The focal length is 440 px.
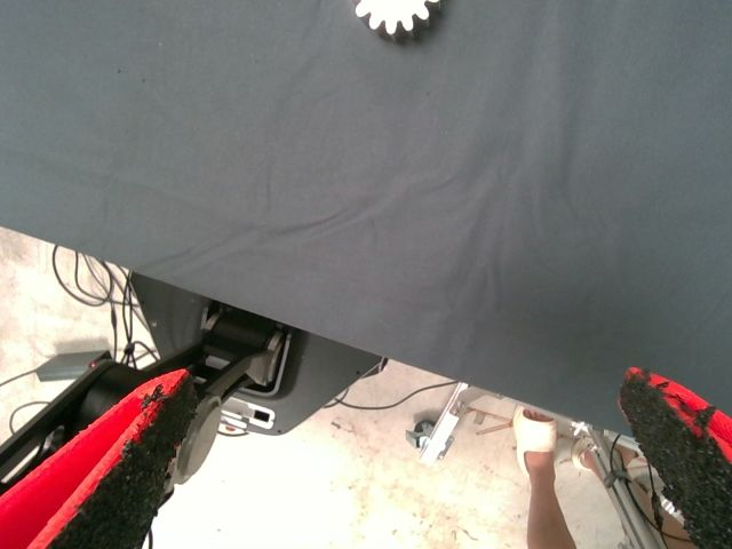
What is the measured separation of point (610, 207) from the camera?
29.8 centimetres

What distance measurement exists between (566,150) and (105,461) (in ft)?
0.984

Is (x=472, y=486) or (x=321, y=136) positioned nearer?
(x=321, y=136)

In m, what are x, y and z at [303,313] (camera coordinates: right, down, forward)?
(-0.054, 0.035, 0.341)

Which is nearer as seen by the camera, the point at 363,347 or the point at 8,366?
the point at 363,347

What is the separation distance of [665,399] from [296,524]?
5.569 ft

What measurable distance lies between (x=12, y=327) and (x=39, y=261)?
256 millimetres

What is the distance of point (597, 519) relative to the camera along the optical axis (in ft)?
4.463

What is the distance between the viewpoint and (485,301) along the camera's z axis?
324 millimetres

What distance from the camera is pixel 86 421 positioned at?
1.822 ft

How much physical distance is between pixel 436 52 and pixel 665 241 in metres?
0.202

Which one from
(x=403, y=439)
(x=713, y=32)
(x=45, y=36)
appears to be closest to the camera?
(x=713, y=32)

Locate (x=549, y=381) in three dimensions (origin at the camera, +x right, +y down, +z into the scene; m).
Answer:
(0.136, 0.087, 0.337)

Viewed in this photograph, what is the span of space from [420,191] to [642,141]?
0.147 meters

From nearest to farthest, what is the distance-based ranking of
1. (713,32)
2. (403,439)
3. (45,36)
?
(713,32), (45,36), (403,439)

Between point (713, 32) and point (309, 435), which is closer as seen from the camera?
point (713, 32)

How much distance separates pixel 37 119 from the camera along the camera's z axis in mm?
313

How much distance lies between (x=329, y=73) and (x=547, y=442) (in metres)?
1.262

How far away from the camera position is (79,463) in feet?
0.224

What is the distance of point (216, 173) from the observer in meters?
0.314

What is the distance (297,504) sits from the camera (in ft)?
4.884

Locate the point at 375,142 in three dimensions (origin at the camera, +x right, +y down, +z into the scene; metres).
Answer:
(0.002, -0.086, 0.299)

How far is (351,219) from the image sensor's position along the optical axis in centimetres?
31.5
